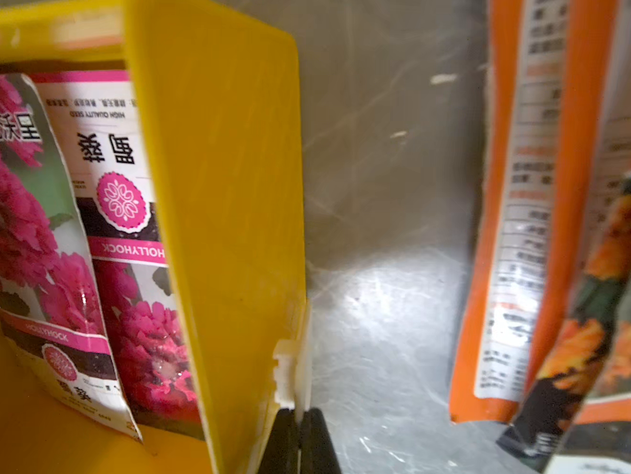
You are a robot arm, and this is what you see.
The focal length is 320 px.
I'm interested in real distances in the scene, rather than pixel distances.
How far is the point at (276, 425) located from the point at (550, 418)? No need to be exact. 10 centimetres
Tell me the distance from the viewpoint to the point at (276, 425). No need to be exact. 8 centimetres
Quick one: depth of the point at (475, 317)? No need to be exact. 12 centimetres
Which has the larger distance to the camera, the point at (550, 73) or the point at (550, 418)? the point at (550, 418)
Camera distance of the point at (407, 51)? No need to be exact. 9 centimetres
The point at (298, 50): more than 20 centimetres from the lens or not? (Y/N) N
Is the camera more than 13 centimetres away from the point at (508, 141)? (Y/N) N
